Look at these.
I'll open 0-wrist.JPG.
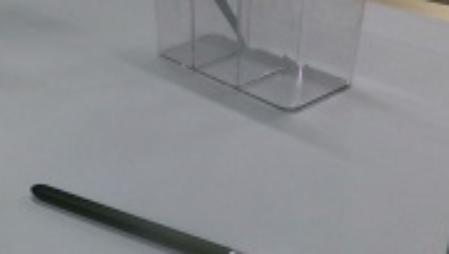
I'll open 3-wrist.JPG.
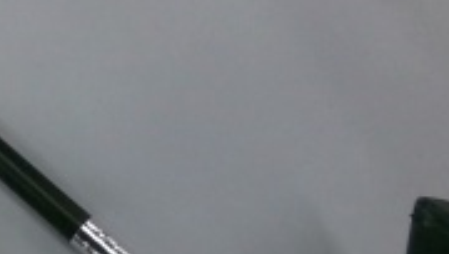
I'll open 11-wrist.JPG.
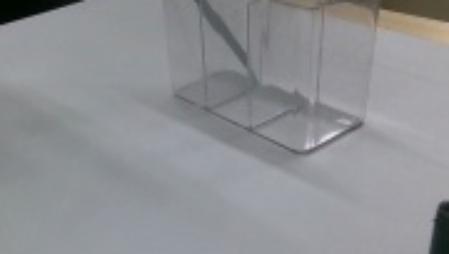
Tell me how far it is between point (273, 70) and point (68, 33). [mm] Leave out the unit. 297
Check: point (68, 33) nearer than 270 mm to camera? No
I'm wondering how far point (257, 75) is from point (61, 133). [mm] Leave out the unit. 136
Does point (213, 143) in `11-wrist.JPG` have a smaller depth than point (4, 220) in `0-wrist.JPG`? No
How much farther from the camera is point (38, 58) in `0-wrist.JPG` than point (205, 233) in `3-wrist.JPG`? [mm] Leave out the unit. 268
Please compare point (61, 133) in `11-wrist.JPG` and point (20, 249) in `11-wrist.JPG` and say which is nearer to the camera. point (20, 249) in `11-wrist.JPG`
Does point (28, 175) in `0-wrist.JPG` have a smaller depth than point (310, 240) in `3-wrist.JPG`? No
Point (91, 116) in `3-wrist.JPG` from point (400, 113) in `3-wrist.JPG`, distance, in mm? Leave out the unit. 75
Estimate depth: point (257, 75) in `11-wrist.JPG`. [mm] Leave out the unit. 320
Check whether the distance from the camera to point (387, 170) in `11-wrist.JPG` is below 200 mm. No
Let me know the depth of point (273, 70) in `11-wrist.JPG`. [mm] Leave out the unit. 310
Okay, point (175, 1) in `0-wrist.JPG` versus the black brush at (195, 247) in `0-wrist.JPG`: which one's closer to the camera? black brush at (195, 247) in `0-wrist.JPG`
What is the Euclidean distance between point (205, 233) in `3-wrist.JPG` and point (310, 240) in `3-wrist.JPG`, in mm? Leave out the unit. 24
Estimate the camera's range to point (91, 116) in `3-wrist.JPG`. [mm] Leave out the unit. 129
